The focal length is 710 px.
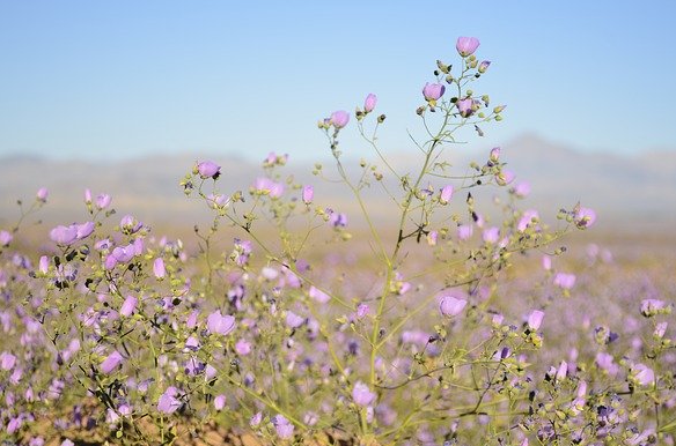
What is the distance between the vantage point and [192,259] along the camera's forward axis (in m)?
4.25

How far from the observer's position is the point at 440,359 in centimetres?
310

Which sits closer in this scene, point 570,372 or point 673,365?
point 570,372

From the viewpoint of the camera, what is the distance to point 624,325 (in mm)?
8108

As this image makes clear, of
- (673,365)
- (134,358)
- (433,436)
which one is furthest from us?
(673,365)

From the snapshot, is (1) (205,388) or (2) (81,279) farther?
(2) (81,279)

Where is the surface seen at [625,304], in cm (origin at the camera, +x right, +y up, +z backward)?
(413, -117, -1007)

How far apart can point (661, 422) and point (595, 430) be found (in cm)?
254

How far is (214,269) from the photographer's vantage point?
401cm

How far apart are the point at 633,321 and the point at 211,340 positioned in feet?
19.5

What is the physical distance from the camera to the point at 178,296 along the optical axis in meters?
3.09

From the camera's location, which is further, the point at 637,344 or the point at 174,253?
the point at 637,344

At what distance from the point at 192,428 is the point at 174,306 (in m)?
0.57

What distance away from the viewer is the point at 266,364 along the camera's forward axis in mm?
4134

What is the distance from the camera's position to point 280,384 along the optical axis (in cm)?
457

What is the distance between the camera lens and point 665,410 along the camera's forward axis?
17.4 feet

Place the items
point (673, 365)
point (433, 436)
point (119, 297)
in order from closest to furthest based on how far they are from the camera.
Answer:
point (119, 297), point (433, 436), point (673, 365)

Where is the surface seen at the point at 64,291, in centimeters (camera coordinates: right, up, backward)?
(-123, -31, -320)

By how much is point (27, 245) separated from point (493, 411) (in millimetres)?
25779

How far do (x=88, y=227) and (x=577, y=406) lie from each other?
226 centimetres

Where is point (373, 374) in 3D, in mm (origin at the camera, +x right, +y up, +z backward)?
(169, -730, -3379)

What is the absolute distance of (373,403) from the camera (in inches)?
163

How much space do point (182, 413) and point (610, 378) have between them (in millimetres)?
2589
